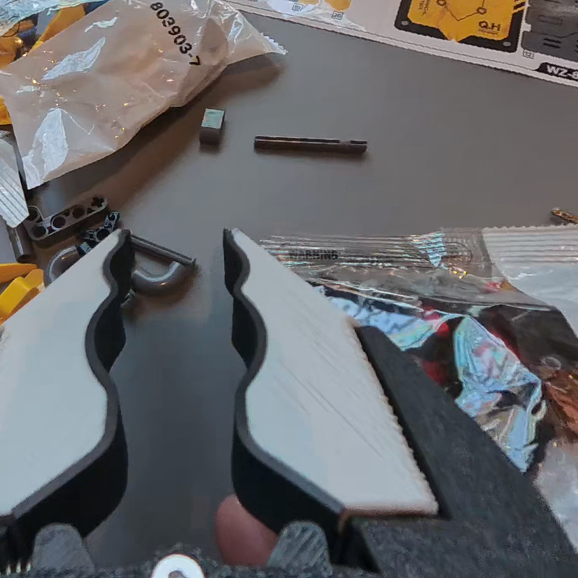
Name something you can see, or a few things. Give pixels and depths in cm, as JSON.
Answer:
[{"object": "small grey block", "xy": [213, 125], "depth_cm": 18.2}, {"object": "dark axle", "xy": [309, 144], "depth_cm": 19.1}, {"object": "torn white bag", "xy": [107, 82], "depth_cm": 15.8}, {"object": "black holed beam", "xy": [71, 211], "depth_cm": 16.1}]

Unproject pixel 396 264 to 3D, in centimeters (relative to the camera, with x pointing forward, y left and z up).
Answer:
(18.4, -3.4, 0.9)

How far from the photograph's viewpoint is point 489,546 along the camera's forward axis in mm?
67

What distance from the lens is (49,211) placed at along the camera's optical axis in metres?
0.165

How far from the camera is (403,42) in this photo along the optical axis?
22.1 cm

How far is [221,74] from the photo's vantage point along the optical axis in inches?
7.92

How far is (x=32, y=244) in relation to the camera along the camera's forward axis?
157 mm

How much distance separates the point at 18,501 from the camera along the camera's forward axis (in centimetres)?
5.7

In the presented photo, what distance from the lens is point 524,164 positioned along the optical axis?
0.679 feet

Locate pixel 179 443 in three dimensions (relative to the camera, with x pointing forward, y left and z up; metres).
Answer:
(0.148, 0.038, -0.051)

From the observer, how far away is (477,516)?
7.1 centimetres
